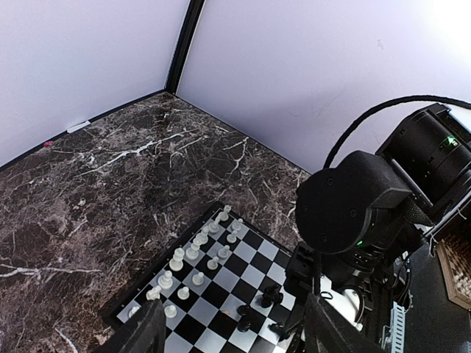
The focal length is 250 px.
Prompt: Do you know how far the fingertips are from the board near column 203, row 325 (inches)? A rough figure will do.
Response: ~9 in

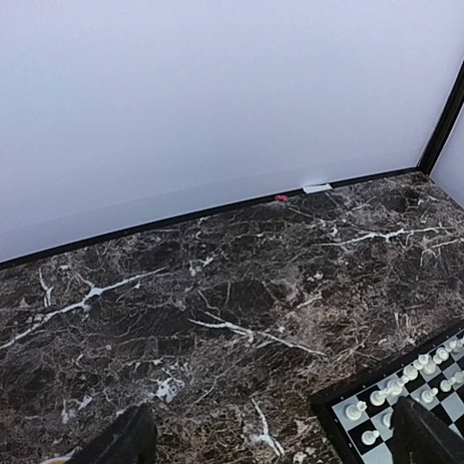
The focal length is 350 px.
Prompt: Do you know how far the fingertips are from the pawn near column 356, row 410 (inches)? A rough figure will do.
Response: ~11 in

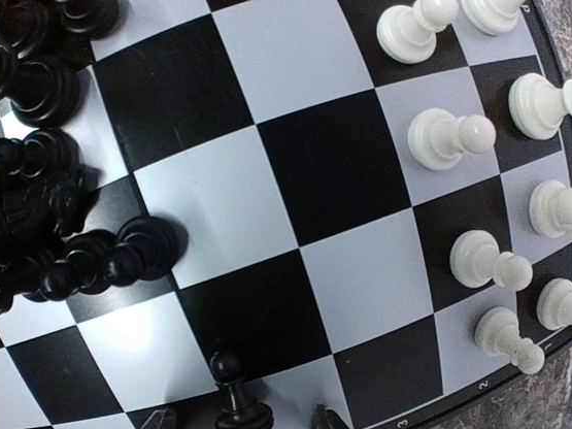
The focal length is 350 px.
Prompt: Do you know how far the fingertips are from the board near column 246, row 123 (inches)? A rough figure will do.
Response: ~3 in

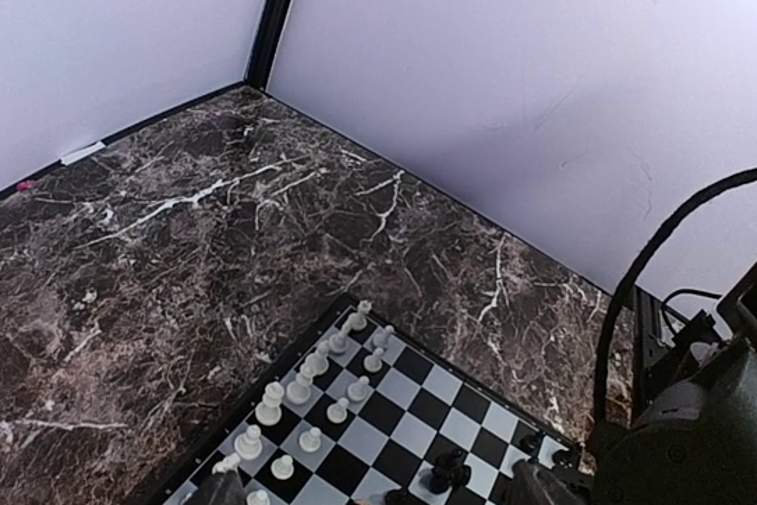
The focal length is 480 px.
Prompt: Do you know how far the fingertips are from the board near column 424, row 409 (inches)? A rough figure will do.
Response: ~12 in

